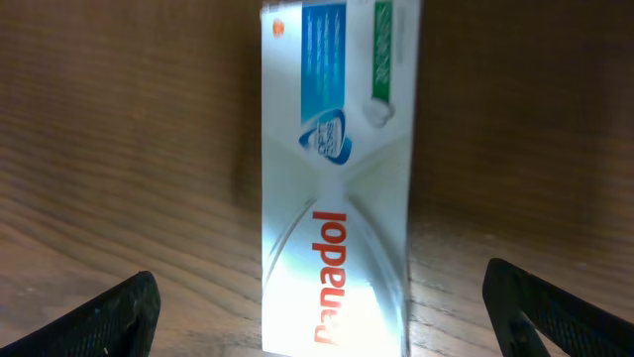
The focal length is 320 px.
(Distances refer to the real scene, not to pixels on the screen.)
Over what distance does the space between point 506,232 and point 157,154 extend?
14.7 cm

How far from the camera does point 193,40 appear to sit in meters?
0.136

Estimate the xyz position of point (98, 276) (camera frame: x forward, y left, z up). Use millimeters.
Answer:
(157, 106, -49)

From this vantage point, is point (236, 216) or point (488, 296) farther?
point (236, 216)

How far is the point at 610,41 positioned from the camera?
4.13 inches

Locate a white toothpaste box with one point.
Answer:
(337,178)

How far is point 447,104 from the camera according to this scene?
117mm

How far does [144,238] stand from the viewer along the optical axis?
0.149m

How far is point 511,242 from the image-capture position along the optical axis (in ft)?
0.381

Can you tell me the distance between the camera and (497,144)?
0.114 m

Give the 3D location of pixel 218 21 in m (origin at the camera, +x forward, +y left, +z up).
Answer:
(0.133, 0.040, 0.065)

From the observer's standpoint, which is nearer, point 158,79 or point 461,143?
point 461,143

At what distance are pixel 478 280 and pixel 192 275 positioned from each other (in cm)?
12.0

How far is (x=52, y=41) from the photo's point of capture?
151 millimetres

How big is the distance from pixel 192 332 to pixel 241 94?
110 millimetres

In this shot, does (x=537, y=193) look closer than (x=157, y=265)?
Yes

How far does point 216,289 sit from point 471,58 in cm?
13.9

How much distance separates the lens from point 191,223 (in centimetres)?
14.3
